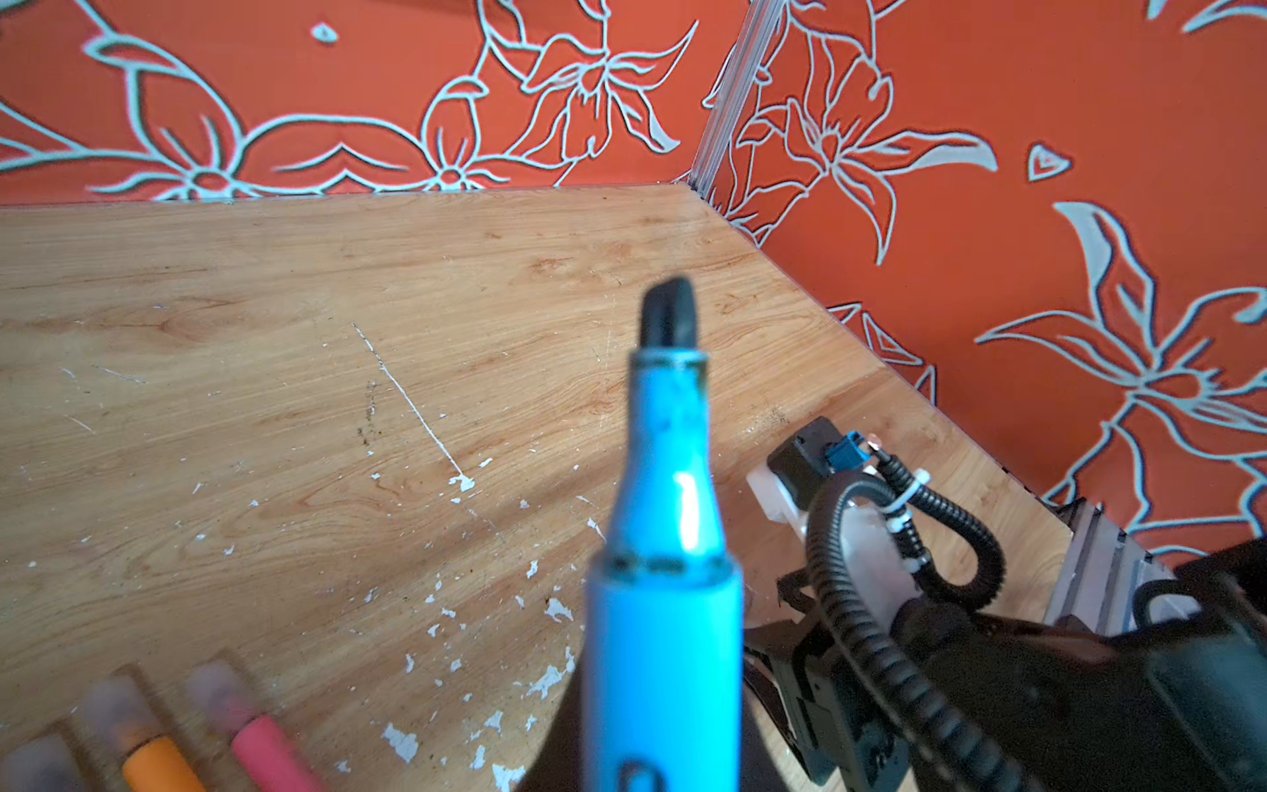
Operator: Give me the longest visible dimension of the pen cap at x=218, y=691. Give it in cm.
Robot: 3.7 cm
Operator: So how far away from us is the pen cap at x=218, y=691 in this picture in cm?
Robot: 21.5 cm
Operator: What depth does the camera see the pink pen at x=266, y=754 at in cm?
Robot: 20.1 cm
